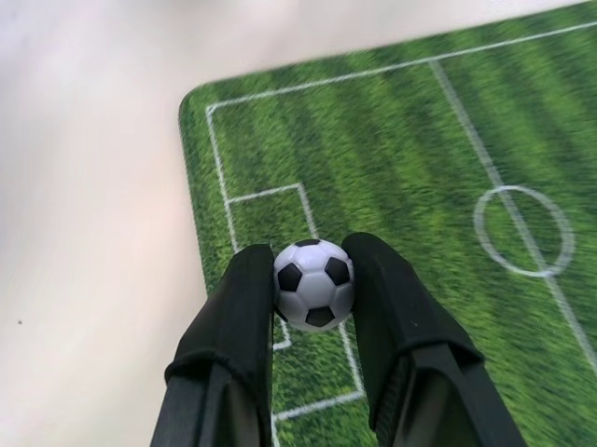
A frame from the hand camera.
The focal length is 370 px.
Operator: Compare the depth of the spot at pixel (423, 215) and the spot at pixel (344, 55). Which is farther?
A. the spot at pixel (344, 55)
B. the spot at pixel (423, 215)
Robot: A
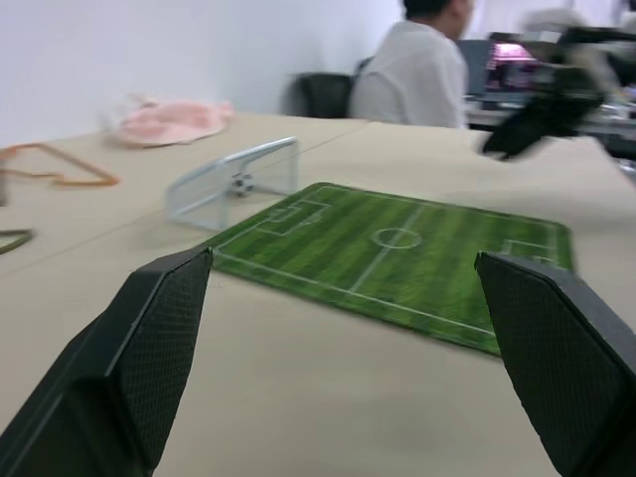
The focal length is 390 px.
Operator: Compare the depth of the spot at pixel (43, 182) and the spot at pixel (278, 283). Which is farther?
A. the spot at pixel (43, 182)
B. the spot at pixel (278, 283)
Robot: A
